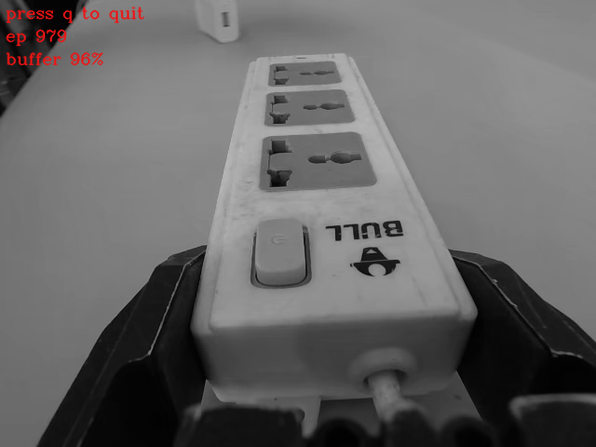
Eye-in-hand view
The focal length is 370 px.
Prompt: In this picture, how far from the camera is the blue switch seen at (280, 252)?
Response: around 7.6 centimeters

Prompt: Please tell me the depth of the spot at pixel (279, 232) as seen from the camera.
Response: around 8.0 centimeters

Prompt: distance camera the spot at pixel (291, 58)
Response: around 18.6 centimeters

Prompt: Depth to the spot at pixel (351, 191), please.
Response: around 9.7 centimeters

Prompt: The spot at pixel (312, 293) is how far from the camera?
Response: around 7.2 centimeters

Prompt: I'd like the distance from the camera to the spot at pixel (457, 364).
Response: around 7.5 centimeters

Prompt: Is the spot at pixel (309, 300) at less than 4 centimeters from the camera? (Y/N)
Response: N

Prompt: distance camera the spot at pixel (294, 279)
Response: around 7.4 centimeters

